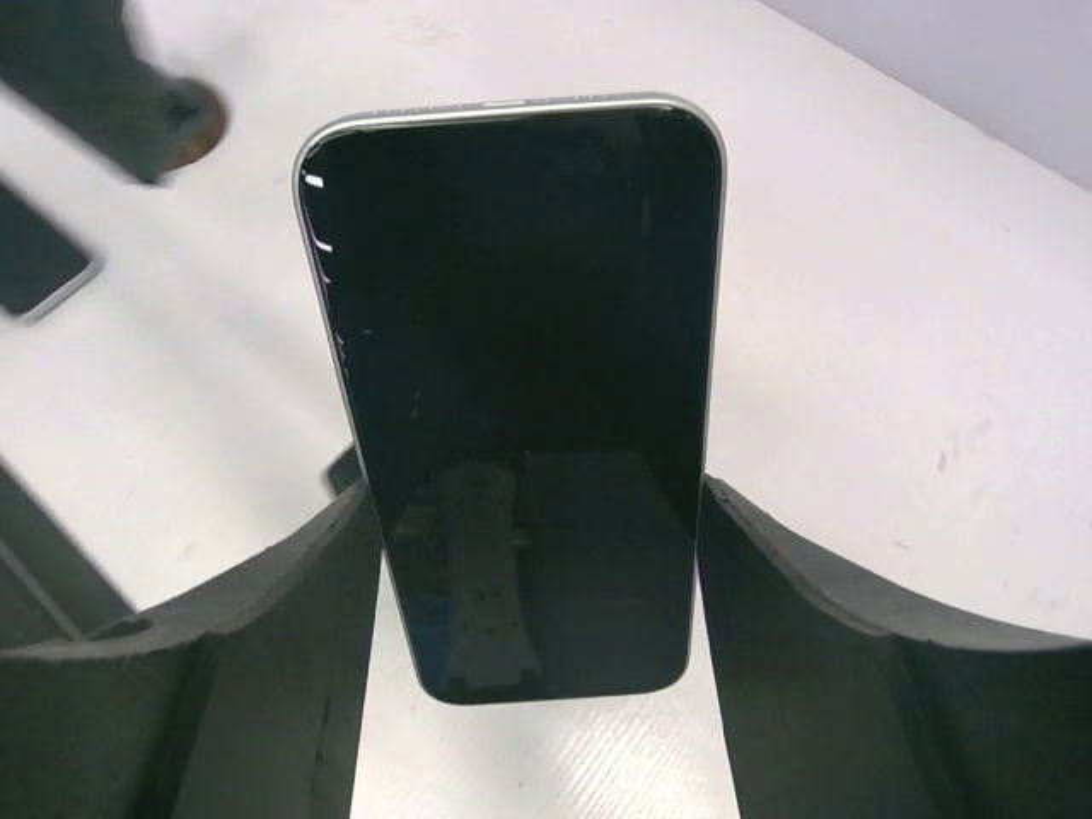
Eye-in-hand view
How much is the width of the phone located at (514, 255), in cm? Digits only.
6.9

